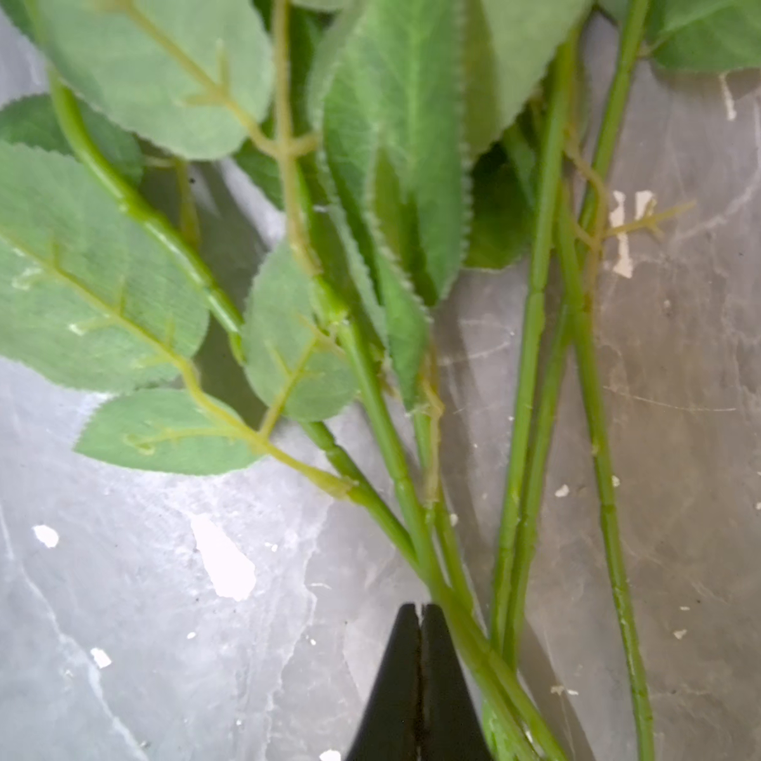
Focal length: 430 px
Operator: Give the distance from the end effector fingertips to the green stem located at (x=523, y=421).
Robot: 6.1cm.
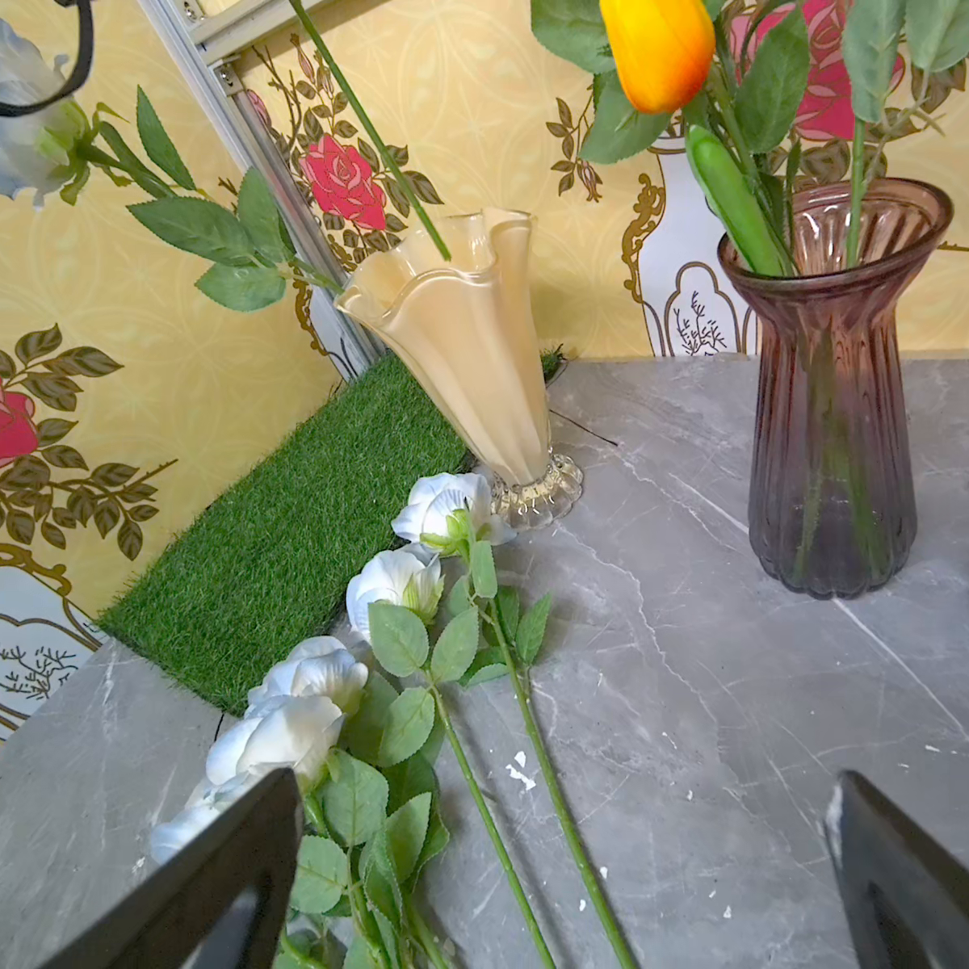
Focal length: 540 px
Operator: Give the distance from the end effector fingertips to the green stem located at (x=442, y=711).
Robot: 29.9cm.
